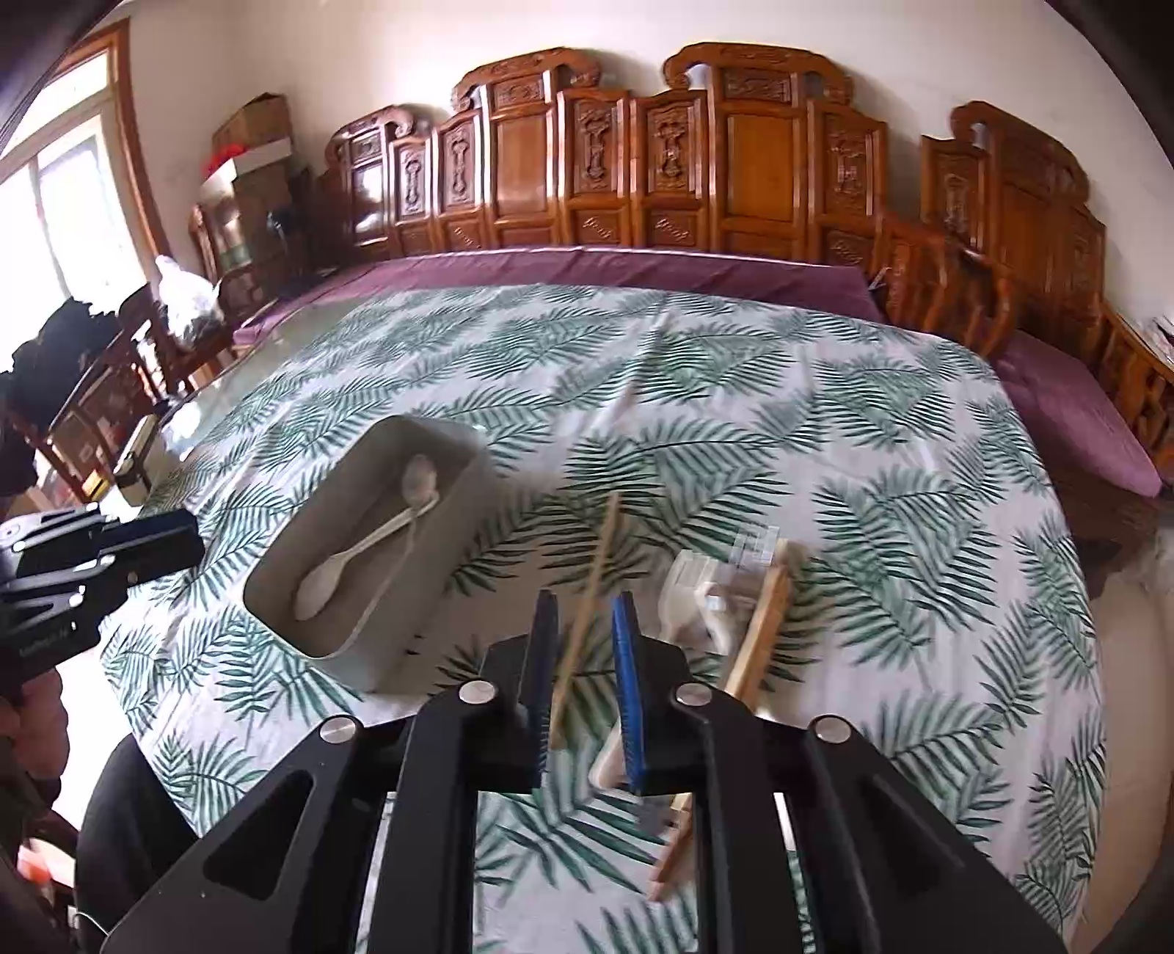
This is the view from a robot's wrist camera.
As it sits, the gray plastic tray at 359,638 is 5 centimeters tall.
